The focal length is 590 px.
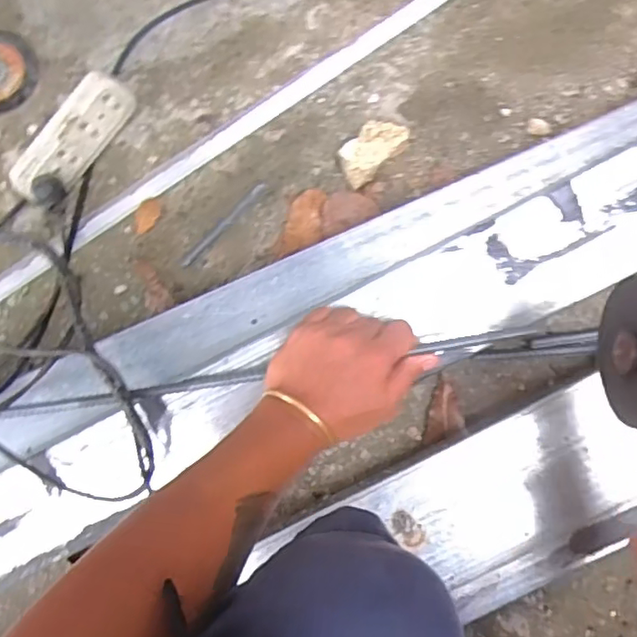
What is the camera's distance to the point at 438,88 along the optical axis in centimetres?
64.4

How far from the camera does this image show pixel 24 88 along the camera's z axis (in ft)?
2.22

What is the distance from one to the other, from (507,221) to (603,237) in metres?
0.09

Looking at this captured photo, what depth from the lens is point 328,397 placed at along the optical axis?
45.6cm

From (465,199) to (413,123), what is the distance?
11.6 cm

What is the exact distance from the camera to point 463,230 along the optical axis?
58.0 cm

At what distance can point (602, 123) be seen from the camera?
57.7 cm

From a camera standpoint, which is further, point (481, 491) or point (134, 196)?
point (134, 196)

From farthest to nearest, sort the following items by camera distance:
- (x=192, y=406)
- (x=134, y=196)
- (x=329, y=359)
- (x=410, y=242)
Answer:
1. (x=134, y=196)
2. (x=410, y=242)
3. (x=192, y=406)
4. (x=329, y=359)

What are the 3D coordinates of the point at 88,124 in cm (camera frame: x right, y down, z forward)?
(-24.4, -20.5, 62.0)

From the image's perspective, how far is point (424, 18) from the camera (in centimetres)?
65.7

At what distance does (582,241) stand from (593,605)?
35.8cm

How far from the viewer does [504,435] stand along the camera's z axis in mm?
564

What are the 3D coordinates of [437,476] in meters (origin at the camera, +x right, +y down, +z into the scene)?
(0.113, 0.150, 0.557)

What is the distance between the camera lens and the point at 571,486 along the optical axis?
54.4 cm

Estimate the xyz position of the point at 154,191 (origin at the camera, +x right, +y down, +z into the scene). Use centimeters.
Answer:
(-18.4, -14.2, 65.6)

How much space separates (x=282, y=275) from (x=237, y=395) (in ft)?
0.42

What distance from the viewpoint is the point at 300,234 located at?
25.00 inches

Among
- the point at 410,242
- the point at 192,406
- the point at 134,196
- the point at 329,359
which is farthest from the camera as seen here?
the point at 134,196

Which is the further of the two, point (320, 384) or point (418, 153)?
point (418, 153)

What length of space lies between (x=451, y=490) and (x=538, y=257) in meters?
0.24

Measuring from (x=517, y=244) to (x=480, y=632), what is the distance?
39.1cm

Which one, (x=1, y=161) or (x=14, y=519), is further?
(x=1, y=161)
